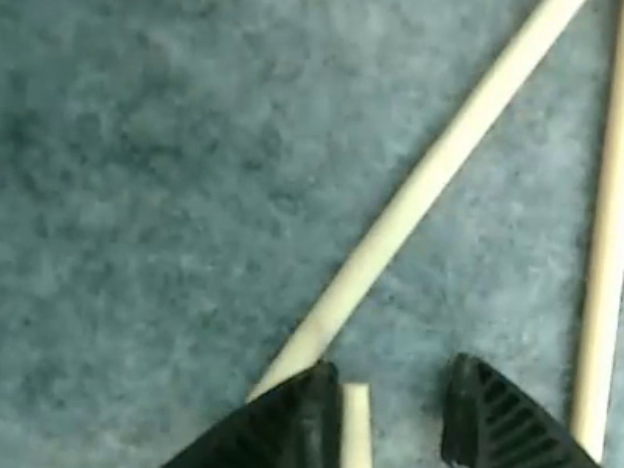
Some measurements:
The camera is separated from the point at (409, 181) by 5 inches.
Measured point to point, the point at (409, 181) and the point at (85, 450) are 3 inches apart.
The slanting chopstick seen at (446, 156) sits 5 inches from the camera.
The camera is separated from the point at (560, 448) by 4 inches.
